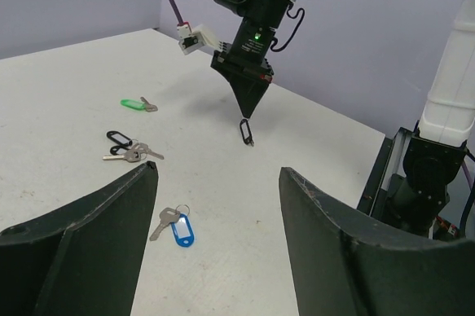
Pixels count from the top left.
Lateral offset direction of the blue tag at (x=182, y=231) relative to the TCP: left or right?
left
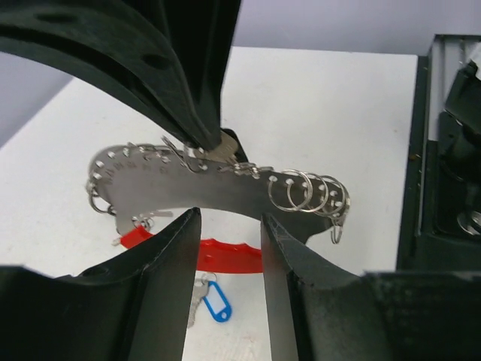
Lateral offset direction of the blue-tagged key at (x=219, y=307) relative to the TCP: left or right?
left
